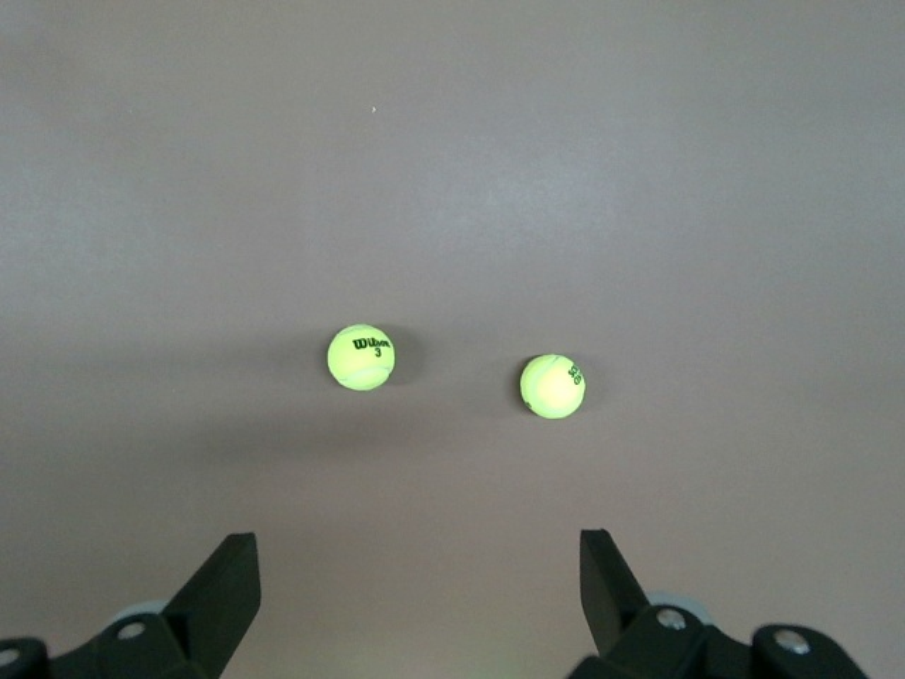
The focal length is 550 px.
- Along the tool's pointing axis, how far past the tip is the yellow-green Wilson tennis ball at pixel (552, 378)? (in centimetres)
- Roughly 39 cm ahead of the tips.
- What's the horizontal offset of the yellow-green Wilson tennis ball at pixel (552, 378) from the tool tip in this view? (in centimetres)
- Approximately 11 cm right.
